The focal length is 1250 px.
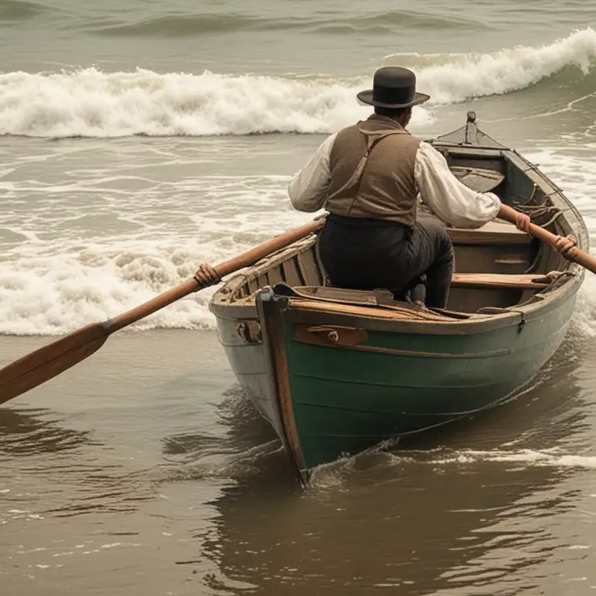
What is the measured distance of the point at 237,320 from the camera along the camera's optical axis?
643 cm

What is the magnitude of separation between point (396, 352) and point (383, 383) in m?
0.20

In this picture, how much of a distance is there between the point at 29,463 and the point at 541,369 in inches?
129

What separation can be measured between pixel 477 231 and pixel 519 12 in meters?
24.4

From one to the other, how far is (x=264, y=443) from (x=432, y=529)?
1.50 m

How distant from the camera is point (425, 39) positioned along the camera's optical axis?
27276mm

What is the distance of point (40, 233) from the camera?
12.0 meters

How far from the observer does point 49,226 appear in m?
12.2

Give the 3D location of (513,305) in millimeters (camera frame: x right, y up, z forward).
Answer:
(1431, -51, 8217)

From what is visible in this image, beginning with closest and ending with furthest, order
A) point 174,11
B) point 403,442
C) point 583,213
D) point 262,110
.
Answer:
point 403,442 < point 583,213 < point 262,110 < point 174,11

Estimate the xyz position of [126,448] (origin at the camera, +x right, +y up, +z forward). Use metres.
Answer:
(-0.95, -0.84, 7.21)

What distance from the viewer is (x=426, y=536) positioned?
5.90 metres

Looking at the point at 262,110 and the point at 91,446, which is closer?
the point at 91,446

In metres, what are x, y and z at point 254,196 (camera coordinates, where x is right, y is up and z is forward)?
(-0.46, 1.09, 13.43)

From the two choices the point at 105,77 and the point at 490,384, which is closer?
the point at 490,384

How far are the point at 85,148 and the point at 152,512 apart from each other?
11.5 m

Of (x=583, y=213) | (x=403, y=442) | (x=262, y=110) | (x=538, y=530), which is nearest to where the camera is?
(x=538, y=530)

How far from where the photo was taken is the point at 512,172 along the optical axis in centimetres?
1030

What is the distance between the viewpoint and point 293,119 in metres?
18.6

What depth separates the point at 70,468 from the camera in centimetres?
697

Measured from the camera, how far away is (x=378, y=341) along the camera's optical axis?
6343mm

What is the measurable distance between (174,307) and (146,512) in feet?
11.3

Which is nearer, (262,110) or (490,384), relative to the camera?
(490,384)
